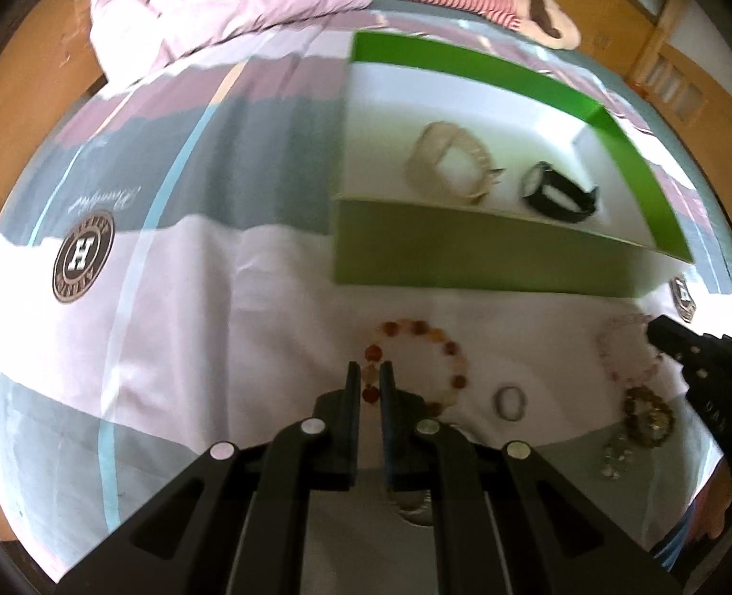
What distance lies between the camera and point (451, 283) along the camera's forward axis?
0.511 feet

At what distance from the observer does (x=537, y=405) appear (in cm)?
14.2

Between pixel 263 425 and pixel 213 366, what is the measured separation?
0.039 metres

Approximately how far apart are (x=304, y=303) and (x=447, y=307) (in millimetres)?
78

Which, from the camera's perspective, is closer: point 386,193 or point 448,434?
point 448,434

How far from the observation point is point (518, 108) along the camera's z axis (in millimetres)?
222

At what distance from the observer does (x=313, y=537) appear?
10.7 cm

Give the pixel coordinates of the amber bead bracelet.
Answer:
[416,365]

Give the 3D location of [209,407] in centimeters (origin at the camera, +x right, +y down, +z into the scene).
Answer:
(-7.9, 5.5, 12.5)

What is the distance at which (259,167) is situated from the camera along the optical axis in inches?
7.30

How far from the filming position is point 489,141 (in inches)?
8.77

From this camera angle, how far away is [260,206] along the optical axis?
17.2 centimetres

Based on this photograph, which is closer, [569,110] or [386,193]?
[386,193]

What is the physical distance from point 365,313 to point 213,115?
9.30 inches

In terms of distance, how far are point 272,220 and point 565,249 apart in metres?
0.164

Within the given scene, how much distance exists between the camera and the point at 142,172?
0.588 ft

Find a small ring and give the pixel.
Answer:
[510,403]

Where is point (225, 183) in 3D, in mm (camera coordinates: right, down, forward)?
(-98, -79, 177)

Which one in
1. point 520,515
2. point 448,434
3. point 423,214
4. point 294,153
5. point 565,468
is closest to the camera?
point 520,515
